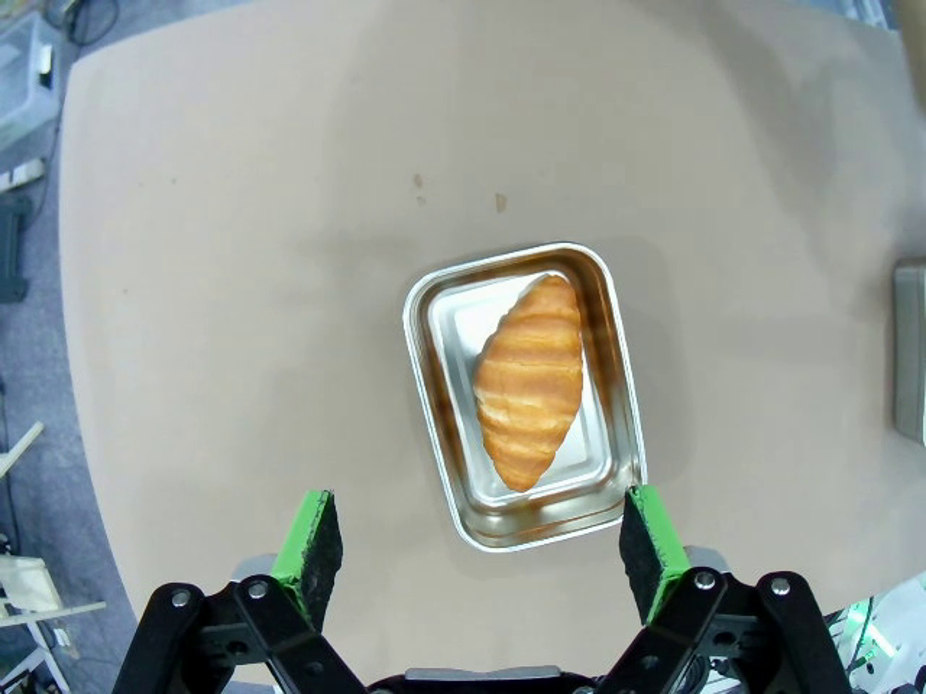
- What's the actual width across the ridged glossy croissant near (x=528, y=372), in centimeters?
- 6.8cm
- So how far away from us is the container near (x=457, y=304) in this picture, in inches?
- 14.0in
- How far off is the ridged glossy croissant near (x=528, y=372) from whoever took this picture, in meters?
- 0.320m
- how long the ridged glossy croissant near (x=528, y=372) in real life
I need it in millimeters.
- 131mm
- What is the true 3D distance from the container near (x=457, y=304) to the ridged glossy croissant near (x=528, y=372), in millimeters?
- 72mm
